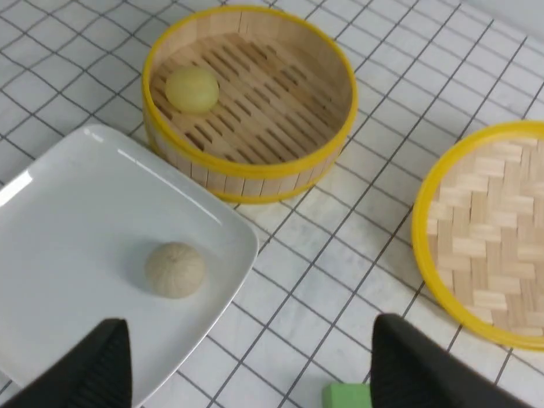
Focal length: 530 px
[request] Verify: width of the yellow bun at (192, 86) > 3 centimeters?
[reply] yes
[request] How far away from the viewer does the plate at (32, 272) sit?
[reply] approximately 48.7 centimeters
[request] How much is the distance from the yellow bun at (192, 86) to the plate at (32, 272)?
[reply] approximately 24.0 centimeters
